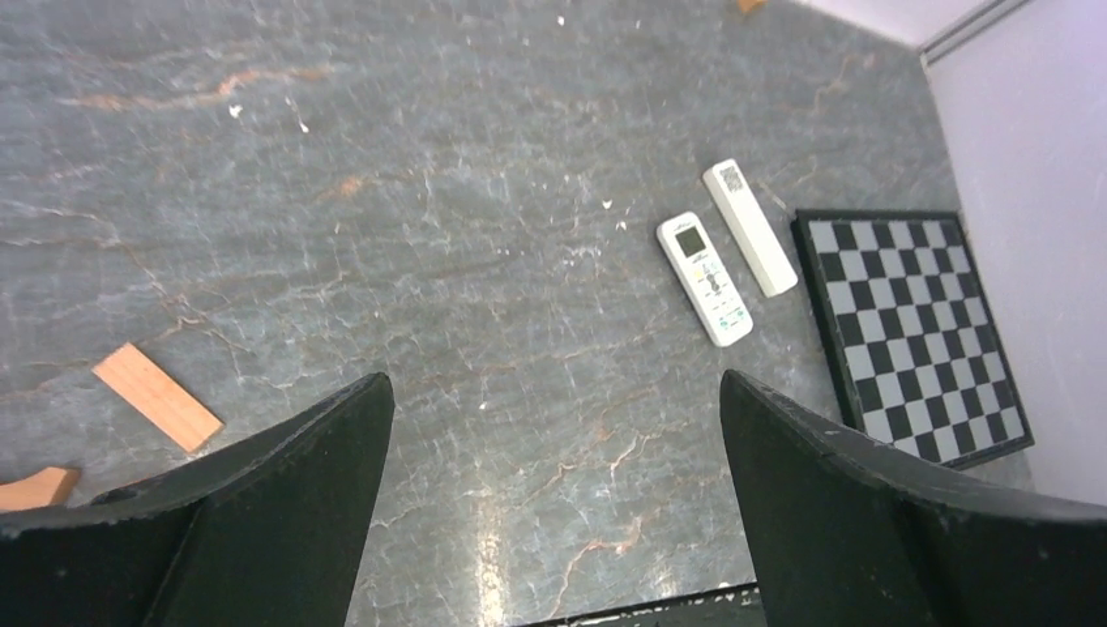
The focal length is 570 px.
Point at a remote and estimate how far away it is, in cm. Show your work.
Pixel: (686, 242)
Edge pixels: (673, 219), (736, 339)
Size in the image = sqrt((736 - 673)**2 + (339 - 219)**2) = 136 px
Actual size ~ 13.0 cm
Depth = focal length * actual size / size in the image = 570 * 13.0 / 136 = 54.5 cm
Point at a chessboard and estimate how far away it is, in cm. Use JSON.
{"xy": [924, 384], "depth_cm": 63.8}
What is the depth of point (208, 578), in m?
0.07
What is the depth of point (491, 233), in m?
0.48
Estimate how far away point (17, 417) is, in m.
0.32
